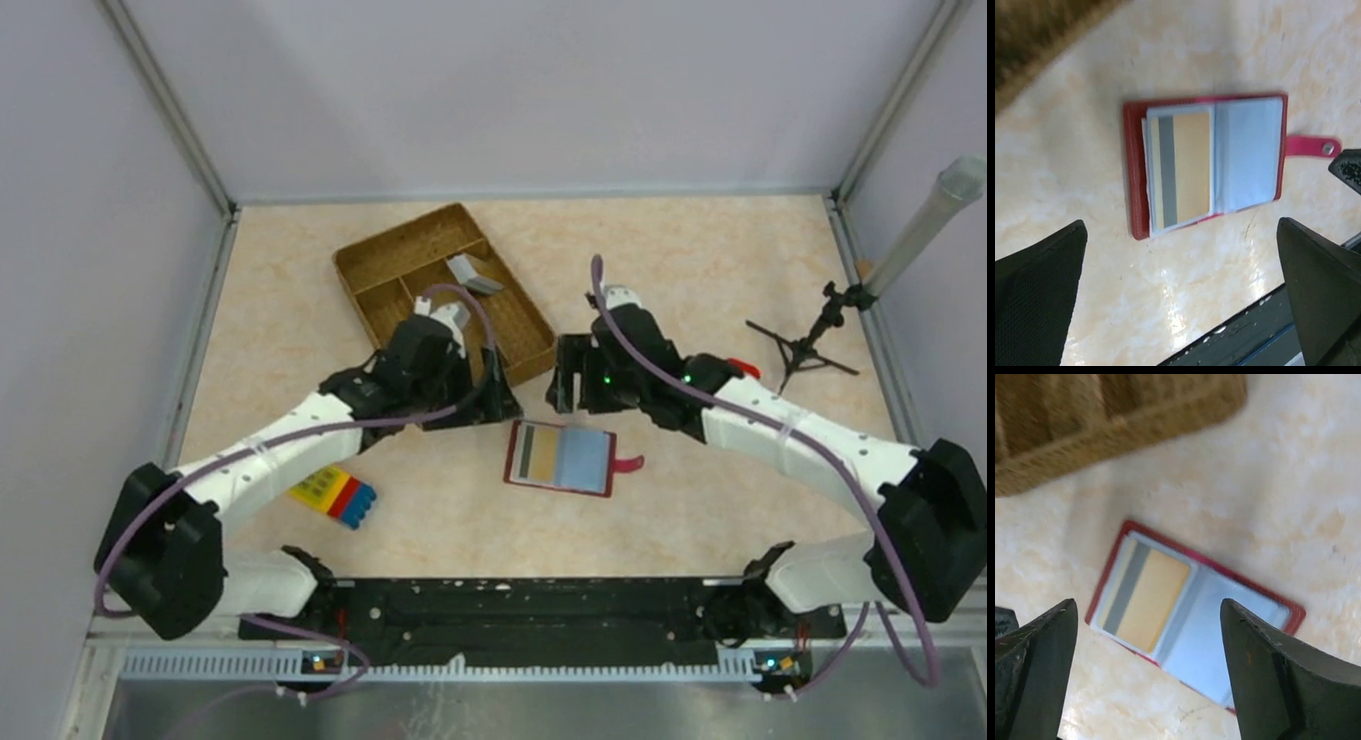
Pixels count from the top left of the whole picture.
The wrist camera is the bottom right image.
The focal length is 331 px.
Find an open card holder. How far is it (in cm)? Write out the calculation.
Position in the image: (1208, 642)
Edges: (1162, 669), (1217, 563)
Apparent size = √((1217 − 1162)² + (669 − 563)²) = 119 px
Actual size ≈ 10.1 cm
Distance from the camera = focal length × actual size / apparent size = 331 × 10.1 / 119 = 28.1 cm
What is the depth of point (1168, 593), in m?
0.273
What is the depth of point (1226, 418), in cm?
23.8
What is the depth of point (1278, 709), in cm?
8.1
